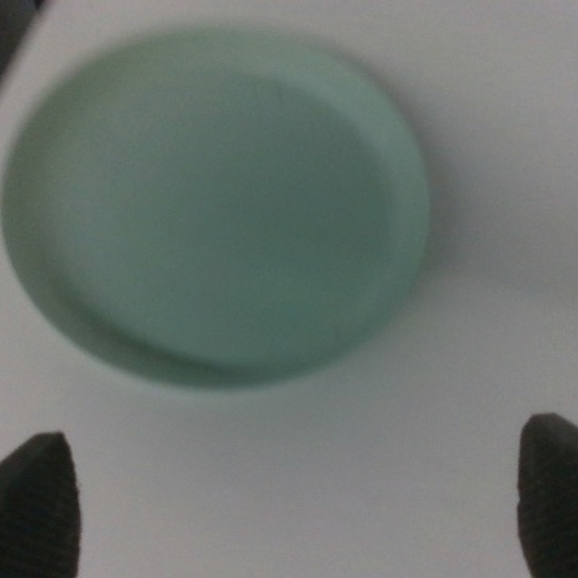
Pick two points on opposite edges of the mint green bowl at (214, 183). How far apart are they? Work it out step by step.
Physical span ≈ 19.1 cm
Edges: (2, 206), (427, 206)
Span in pixels = 427 - 2 = 425 px
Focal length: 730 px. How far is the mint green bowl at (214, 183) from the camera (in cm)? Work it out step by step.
Depth = focal length · physical span / span in pixels = 730 · 19.1 / 425 = 32.8 cm
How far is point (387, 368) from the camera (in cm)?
31.6
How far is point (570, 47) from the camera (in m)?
0.405
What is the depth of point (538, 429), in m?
0.110
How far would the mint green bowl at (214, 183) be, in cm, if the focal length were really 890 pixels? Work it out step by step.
Depth = focal length · physical span / span in pixels = 890 · 19.1 / 425 = 40.0 cm
